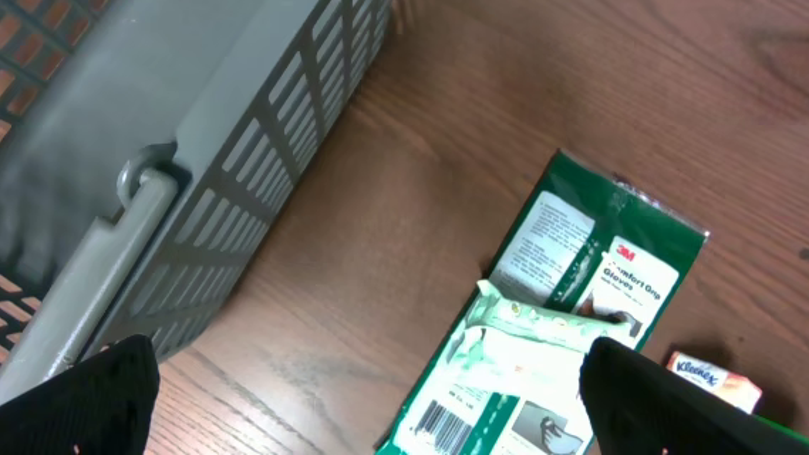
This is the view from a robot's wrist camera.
How far forward, along the gripper's axis, is the grey basket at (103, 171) from the tips of the jaws? [centimetres] Number only. 29.4
How far left or right of the fingertips is the grey basket? [centimetres] Number only. Count right as positive. -22.6
In gripper-forward terms, how far away is the green-and-white pack from the tips? [centimetres] Number only. 24.8
Align with the green-and-white pack: left or right? right
